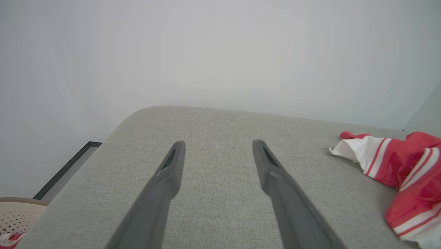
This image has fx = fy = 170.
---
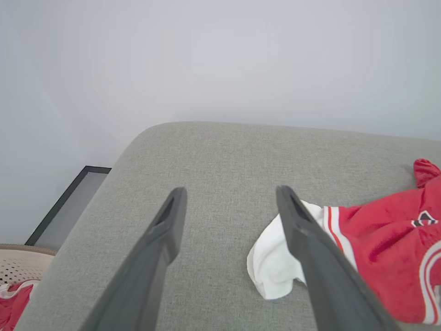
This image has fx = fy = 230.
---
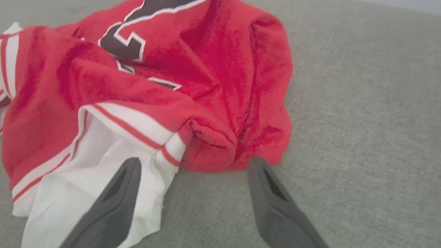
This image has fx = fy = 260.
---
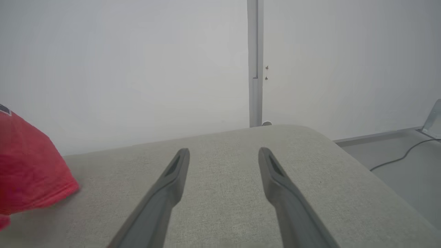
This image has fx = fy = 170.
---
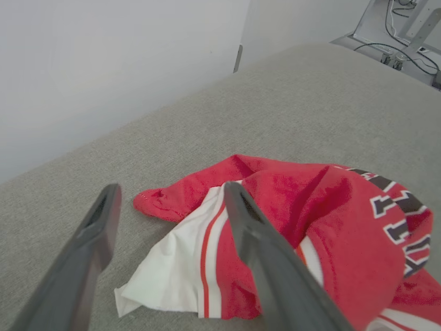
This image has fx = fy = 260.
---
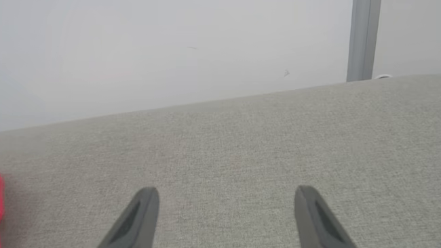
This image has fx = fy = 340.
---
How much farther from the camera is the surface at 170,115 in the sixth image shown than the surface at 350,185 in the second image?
6.5cm.
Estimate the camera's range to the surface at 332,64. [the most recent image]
Approx. 58.0cm.
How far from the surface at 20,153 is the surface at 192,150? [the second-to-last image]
Approx. 26.9cm.
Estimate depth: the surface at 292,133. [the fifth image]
Approx. 41.4cm.
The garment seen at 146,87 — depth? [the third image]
Approx. 15.9cm.
